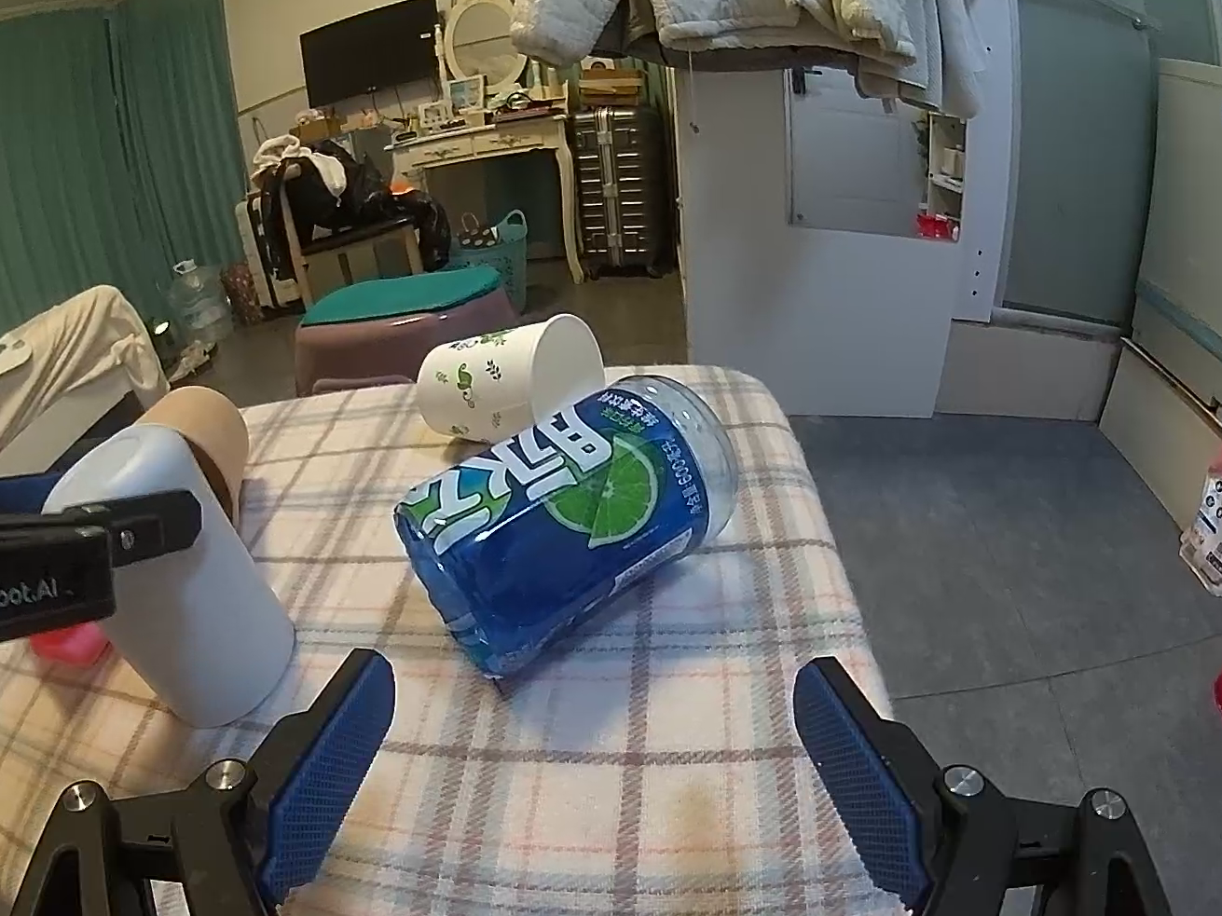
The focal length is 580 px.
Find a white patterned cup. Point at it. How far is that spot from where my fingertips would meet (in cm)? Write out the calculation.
Where the fingertips would meet: pixel (601, 660), depth ≈ 12.9 cm
White patterned cup: pixel (485, 387), depth ≈ 26.4 cm
Forward = object depth − fingertip depth = 26.4 − 12.9 = 13.5 cm
Right of the fingertips ≈ -5.4 cm
Down from the fingertips ≈ -9.0 cm
Total distance = √(forward² + right² + down²) = √(13.5² + (-5.4)² + (-9.0)²) = 17.1 cm
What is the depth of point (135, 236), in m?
2.459
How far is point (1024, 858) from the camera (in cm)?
5.0
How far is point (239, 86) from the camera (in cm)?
203.4
